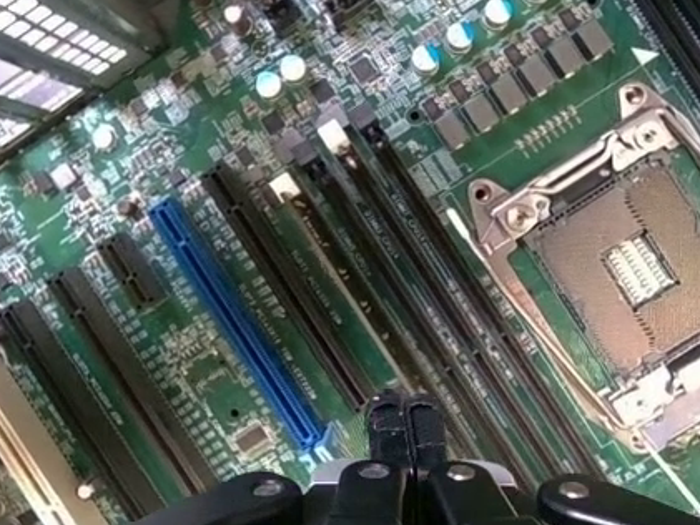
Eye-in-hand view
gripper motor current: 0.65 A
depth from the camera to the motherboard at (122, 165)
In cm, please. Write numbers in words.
Twenty-one centimetres
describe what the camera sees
A black gripper is over a green computer motherboard with a blue slot, several dark slots, a metal-framed CPU socket on the right and a silvery grille at the top left.
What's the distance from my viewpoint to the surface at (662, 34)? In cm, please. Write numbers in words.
Nineteen centimetres
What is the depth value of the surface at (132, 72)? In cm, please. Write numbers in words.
Twenty-one centimetres
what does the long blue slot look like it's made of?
It looks like molded plastic.
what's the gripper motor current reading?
The gripper motor current is 0.65 A.
